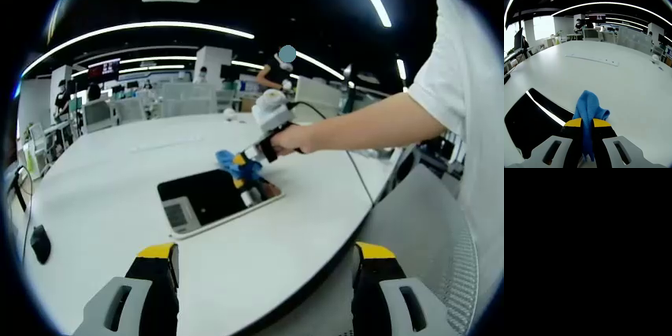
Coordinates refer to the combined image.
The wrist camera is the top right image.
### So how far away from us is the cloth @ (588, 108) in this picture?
11 cm.

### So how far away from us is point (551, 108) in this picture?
14 cm.

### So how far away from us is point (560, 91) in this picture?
19 cm.

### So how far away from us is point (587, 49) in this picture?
48 cm.

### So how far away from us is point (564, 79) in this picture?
22 cm.

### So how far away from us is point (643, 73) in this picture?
27 cm.

